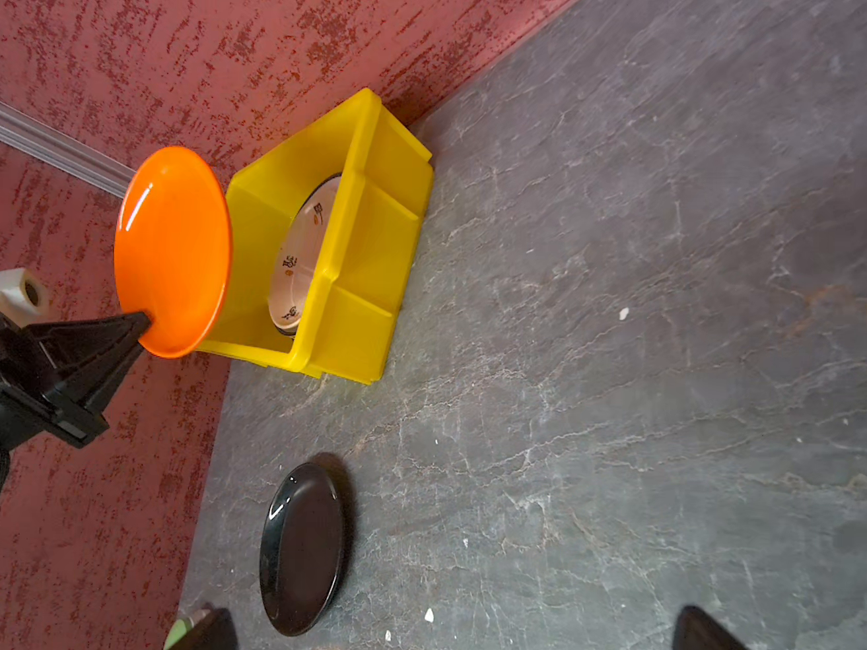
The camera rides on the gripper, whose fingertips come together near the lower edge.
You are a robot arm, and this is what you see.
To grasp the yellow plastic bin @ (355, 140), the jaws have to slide left.
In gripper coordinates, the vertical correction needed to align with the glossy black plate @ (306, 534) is 24.0 cm down.
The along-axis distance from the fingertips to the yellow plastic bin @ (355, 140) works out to 37.1 cm.
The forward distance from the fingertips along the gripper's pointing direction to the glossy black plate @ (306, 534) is 27.6 cm.
